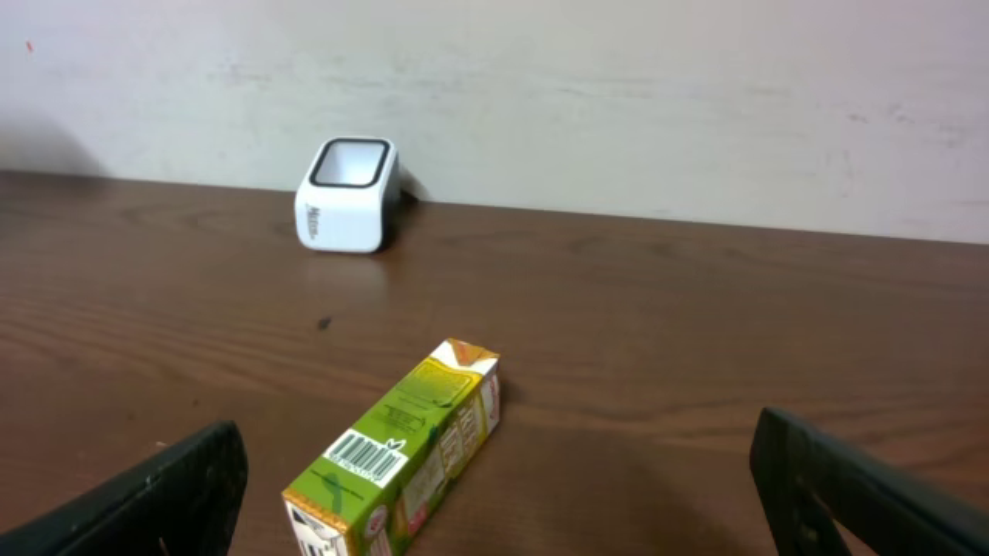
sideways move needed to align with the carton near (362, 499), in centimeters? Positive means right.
-5.3
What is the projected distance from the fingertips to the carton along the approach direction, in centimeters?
7.8
